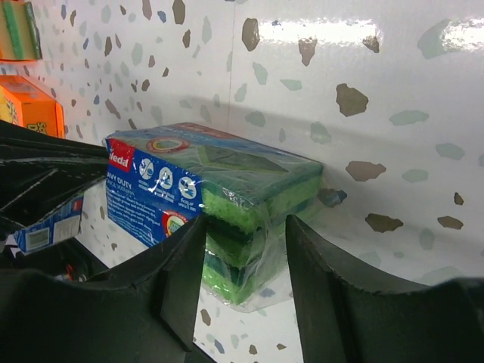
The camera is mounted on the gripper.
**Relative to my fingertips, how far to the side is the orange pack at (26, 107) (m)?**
0.280 left

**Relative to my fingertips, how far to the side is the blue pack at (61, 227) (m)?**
0.272 left

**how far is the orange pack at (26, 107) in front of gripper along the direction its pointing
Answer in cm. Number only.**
23.2

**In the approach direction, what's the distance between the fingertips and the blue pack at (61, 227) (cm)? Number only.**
14.8

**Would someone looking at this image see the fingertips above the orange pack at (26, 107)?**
no

